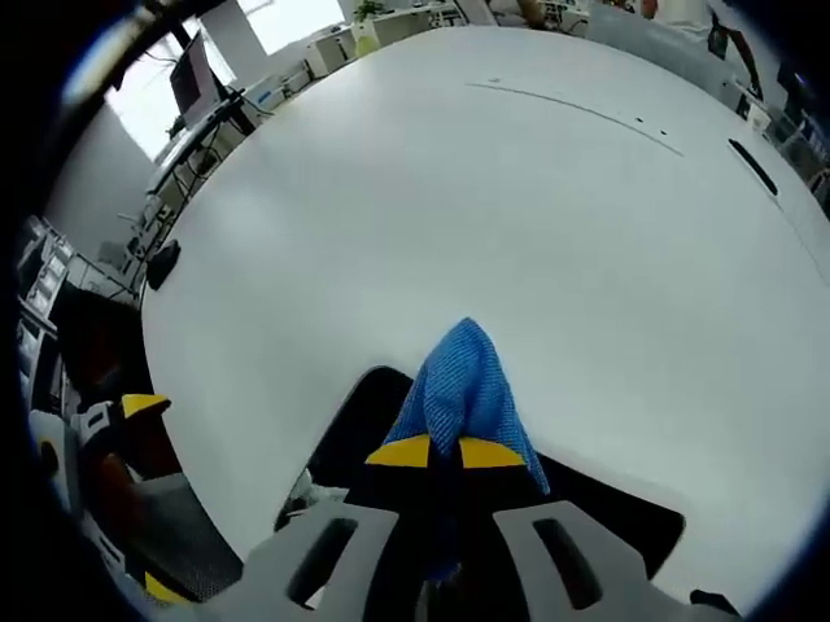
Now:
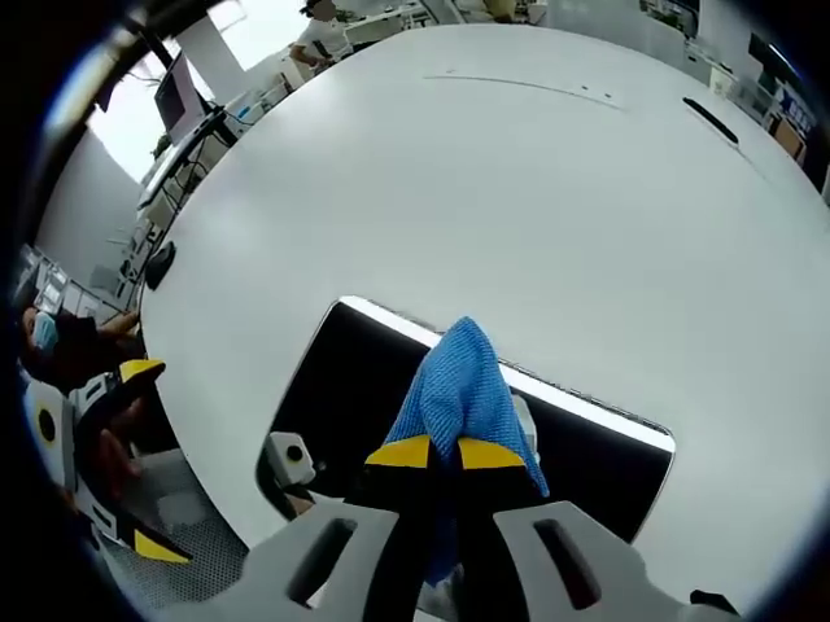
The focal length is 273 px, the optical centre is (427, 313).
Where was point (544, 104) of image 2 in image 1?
[592, 131]
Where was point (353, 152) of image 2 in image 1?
[382, 164]
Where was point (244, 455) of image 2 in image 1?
[258, 498]
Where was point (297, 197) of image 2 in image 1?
[317, 211]
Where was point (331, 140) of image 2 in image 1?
[357, 146]
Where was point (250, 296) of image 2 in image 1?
[262, 323]
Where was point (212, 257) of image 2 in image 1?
[219, 265]
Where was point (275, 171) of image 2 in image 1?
[293, 175]
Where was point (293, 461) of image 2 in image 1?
hidden
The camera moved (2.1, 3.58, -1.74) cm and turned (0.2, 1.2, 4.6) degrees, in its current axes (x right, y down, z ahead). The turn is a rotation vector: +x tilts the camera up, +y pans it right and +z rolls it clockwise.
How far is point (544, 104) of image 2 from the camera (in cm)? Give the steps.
Same point in image 1: (592, 131)
Lens distortion: too large to triangulate
Depth ≈ 22.6 cm
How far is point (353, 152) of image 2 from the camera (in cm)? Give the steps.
Same point in image 1: (382, 164)
Lens distortion: too large to triangulate
Depth ≈ 25.1 cm
